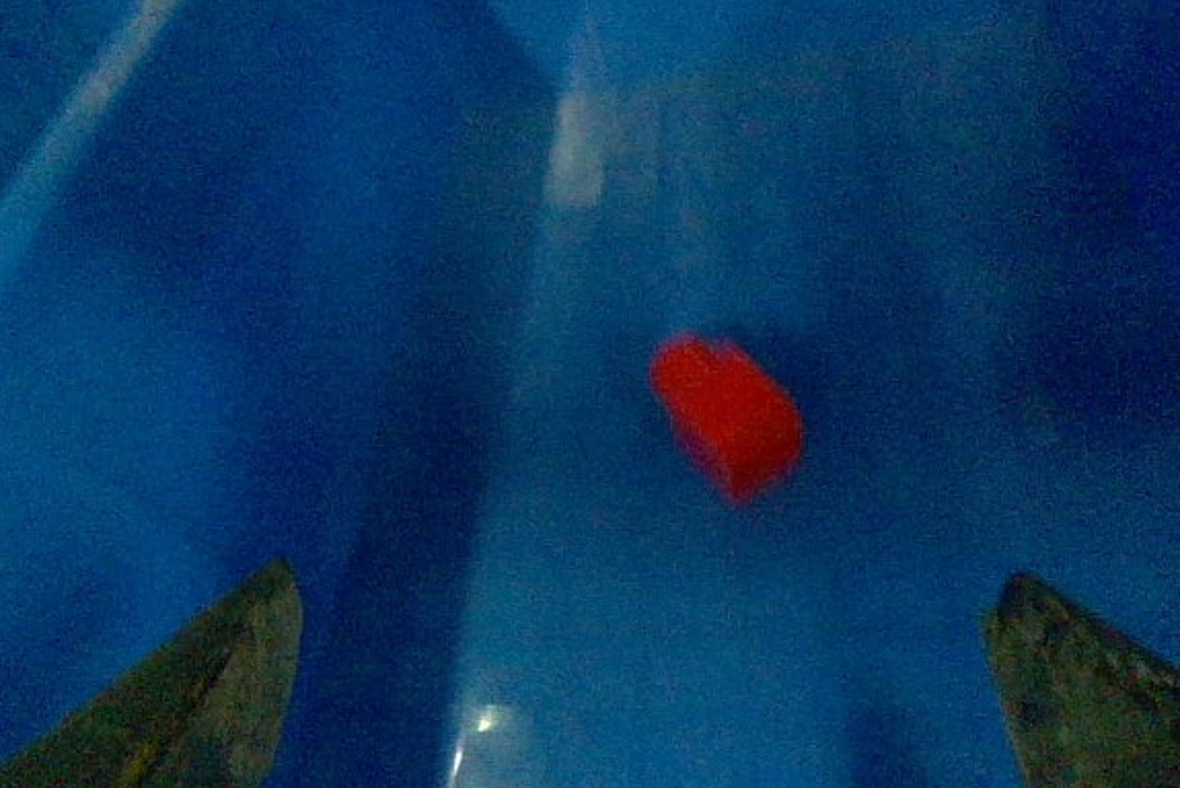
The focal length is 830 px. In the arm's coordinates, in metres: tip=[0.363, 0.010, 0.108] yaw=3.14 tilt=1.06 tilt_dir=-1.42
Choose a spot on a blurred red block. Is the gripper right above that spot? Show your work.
Blurred red block: at (726, 414)
Going straight down, the gripper lands at: (752, 760)
Gap right in the picture ≈ 0.003 m
Gap up in the picture ≈ 0.110 m
Picture right, in the arm's axes = (cos(yaw), sin(yaw)) = (cos(3.14), sin(3.14)) = (-1.000, 0.002)
Picture up, in the arm's axes = (-sin(yaw), cos(yaw)) = (-0.002, -1.000)
Move = gap right × picture right + gap up × picture up = 0.003 × (-1.000, 0.002) + 0.110 × (-0.002, -1.000) = (-0.003, -0.110) m
Goal = tip + move = (0.363, 0.010) + (-0.003, -0.110) = (0.360, -0.100) m
Length of the move = √((-0.003)² + (-0.110)²) = 0.110 m
Lined up (within 0.02 m)? 0.110 ≥ 0.02, so no
